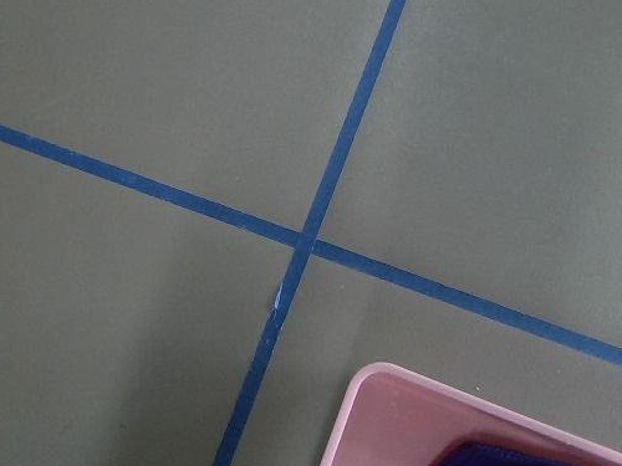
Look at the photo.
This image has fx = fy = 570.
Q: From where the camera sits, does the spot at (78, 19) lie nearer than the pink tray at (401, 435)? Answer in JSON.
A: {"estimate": false}
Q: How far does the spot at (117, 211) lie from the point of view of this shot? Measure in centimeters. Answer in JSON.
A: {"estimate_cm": 36.4}
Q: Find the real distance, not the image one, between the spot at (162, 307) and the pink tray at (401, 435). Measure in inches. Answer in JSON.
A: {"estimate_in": 6.3}
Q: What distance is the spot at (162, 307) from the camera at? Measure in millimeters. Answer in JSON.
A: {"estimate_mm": 353}
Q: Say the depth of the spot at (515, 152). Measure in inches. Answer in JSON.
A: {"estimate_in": 14.4}
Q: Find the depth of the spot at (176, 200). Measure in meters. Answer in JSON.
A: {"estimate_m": 0.364}
